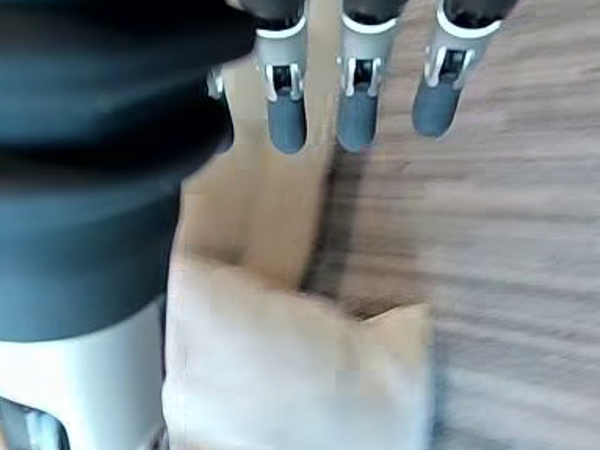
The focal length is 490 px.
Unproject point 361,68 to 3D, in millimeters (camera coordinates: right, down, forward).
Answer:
(19, -49, 160)

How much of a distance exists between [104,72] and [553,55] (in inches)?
29.89

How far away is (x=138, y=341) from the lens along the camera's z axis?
0.201ft

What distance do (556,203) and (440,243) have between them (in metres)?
0.141

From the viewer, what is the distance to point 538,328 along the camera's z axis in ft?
1.943

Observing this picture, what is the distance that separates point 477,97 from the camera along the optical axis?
0.721 metres

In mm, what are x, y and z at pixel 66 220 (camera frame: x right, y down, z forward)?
(-23, 0, 48)

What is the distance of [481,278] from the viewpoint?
2.090 ft

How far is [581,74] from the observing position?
0.662 meters

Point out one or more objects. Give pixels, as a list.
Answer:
- white cushion (285, 439)

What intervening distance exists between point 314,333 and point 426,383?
17.0 cm

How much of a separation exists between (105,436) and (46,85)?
0.049 m

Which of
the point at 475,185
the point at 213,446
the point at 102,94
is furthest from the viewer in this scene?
the point at 475,185

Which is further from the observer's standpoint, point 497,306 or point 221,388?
point 497,306

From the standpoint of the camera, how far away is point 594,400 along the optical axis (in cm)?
54.7

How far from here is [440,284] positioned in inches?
25.89

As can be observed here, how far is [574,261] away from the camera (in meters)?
0.600

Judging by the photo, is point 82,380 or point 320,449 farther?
point 320,449
